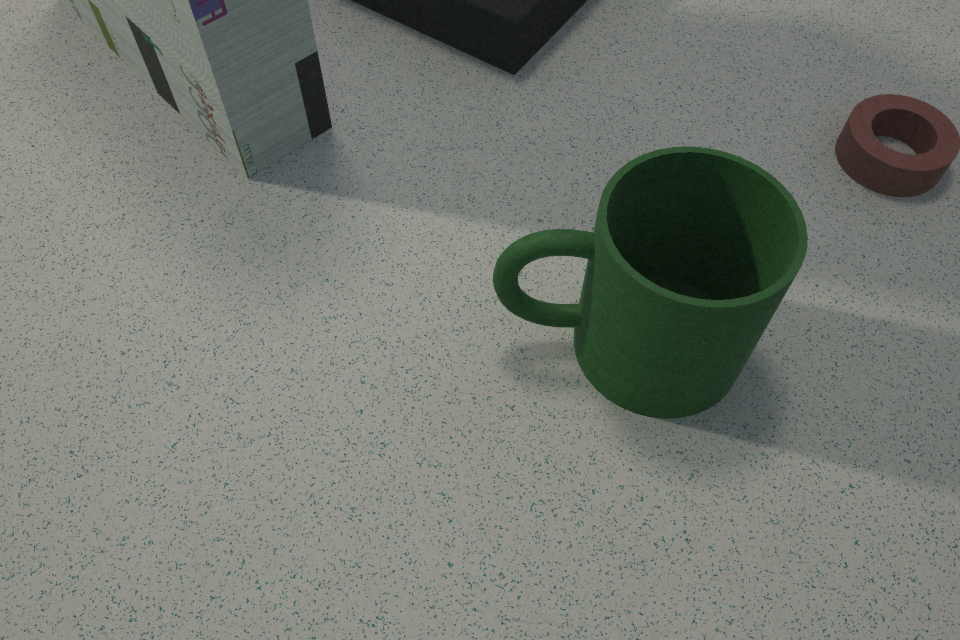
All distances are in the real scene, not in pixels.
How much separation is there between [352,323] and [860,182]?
0.263 m

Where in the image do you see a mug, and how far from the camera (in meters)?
[681, 248], 0.354 meters

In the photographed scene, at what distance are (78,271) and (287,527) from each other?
16.5cm

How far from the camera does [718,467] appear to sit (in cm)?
32.7

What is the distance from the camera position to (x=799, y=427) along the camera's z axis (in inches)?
13.28

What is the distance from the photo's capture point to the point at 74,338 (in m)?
0.357

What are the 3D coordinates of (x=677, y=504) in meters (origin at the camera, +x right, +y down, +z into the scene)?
(0.078, 0.072, 0.319)

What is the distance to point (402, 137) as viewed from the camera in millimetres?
426

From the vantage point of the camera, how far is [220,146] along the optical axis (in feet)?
1.349

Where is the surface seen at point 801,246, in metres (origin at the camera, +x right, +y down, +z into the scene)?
(0.112, -0.026, 0.283)

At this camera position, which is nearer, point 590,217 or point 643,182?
point 643,182

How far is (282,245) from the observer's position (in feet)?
1.268

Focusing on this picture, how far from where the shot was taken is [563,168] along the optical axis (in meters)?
0.415

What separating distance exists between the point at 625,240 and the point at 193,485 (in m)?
0.203

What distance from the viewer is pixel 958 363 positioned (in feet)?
1.164

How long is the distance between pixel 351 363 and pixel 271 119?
132 mm

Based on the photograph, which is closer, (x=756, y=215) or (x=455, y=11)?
(x=756, y=215)
